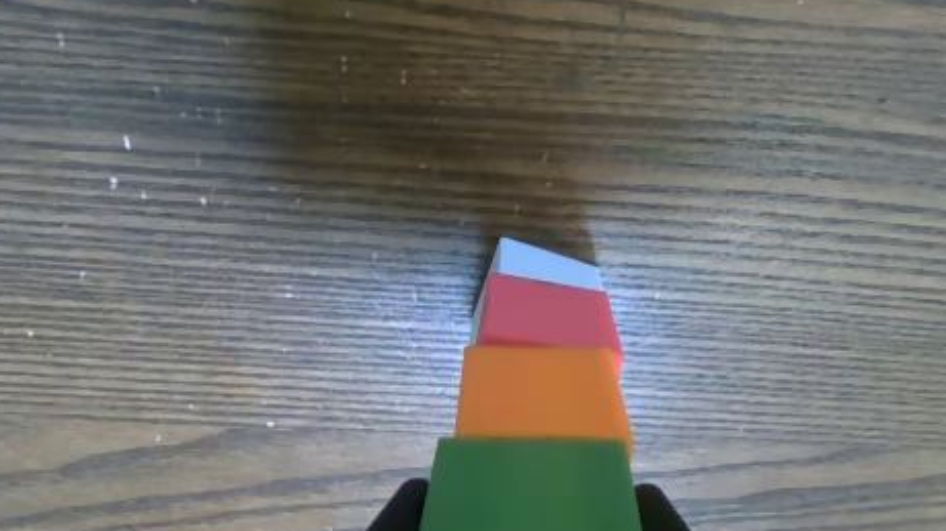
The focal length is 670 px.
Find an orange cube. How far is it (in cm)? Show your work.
Pixel: (540, 390)
Opposite edges: (463, 387), (623, 398)
Size in pixels = sqrt((623 - 463)^2 + (398 - 387)^2) = 160 px
Real size: about 2.5 cm
Distance from the camera = focal length * real size / size in pixels = 670 * 2.5 / 160 = 10.5 cm
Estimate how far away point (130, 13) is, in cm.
14.2
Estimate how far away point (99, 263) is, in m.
0.166
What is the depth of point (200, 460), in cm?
19.3
